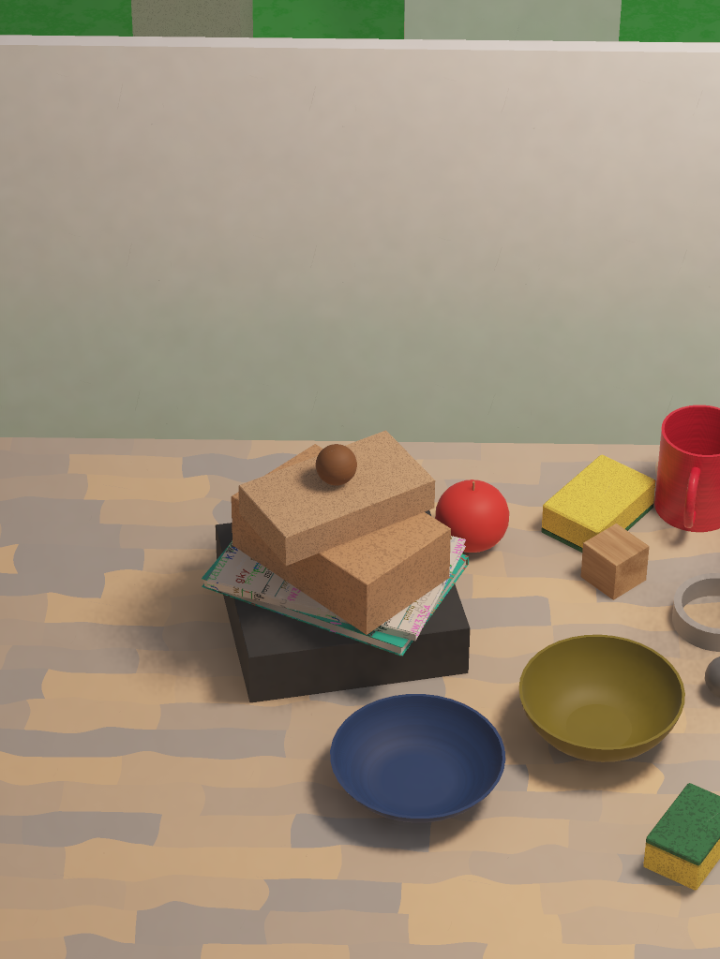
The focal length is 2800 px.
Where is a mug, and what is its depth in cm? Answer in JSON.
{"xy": [690, 469], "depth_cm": 287.4}
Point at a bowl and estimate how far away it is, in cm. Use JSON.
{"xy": [601, 697], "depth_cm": 272.4}
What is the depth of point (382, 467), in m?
2.71
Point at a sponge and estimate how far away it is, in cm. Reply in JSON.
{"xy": [686, 838], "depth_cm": 253.4}
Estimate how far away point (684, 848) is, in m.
2.52
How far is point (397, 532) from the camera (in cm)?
269.4
